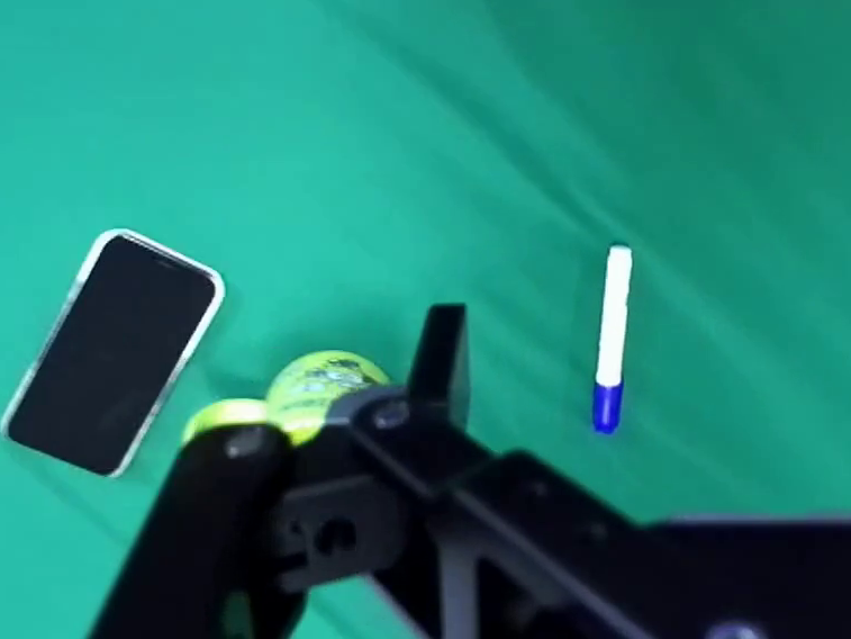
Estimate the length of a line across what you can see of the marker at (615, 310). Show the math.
Real size ≈ 13.2 cm
Edges: (604, 432), (622, 245)
Apparent size = √((622 - 604)² + (432 - 245)²) = 188 px
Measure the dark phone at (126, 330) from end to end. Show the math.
Real size ≈ 14.9 cm
Edges: (60, 458), (168, 251)
Apparent size = √((168 - 60)² + (458 - 251)²) = 233 px
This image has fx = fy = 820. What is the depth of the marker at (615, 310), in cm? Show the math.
Depth = focal length × real size / apparent size = 820 × 13.2 / 188 = 57.6 cm
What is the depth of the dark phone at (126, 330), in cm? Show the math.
Depth = focal length × real size / apparent size = 820 × 14.9 / 233 = 52.4 cm
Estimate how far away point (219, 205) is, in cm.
48.9
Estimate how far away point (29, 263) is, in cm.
47.8
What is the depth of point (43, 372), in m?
0.49
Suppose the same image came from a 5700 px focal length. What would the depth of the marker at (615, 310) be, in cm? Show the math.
Depth = focal length × real size / apparent size = 5700 × 13.2 / 188 = 400.2 cm
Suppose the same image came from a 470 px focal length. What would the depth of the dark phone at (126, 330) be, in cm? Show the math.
Depth = focal length × real size / apparent size = 470 × 14.9 / 233 = 30.1 cm
